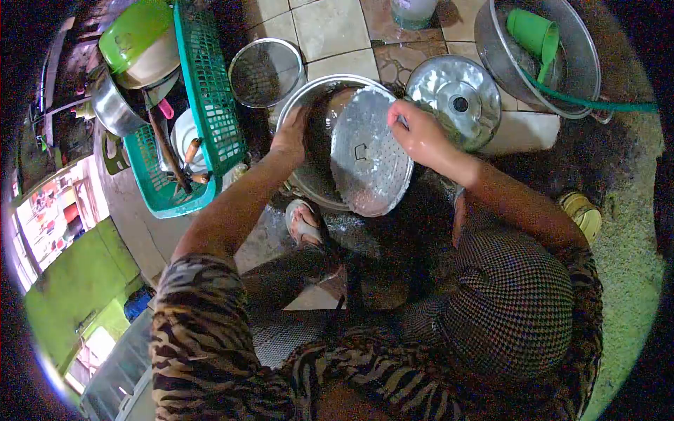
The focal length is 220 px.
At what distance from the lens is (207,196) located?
1.313 feet

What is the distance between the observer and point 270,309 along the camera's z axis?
48.7 centimetres

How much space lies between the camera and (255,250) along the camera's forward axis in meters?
0.764

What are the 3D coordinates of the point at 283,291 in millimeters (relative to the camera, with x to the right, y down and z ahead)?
(-150, 218, 509)

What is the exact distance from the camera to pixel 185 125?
16.38 inches

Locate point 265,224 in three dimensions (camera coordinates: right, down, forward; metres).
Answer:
(-0.256, 0.064, 0.697)

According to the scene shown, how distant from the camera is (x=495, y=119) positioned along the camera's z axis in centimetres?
42.1

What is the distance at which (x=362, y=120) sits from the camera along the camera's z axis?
433 millimetres

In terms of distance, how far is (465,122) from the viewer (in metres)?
0.450

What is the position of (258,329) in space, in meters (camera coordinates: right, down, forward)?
(-0.204, 0.303, 0.436)

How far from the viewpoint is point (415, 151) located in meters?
0.307

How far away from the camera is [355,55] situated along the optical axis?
48.0cm

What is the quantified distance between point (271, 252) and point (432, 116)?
67.2 cm
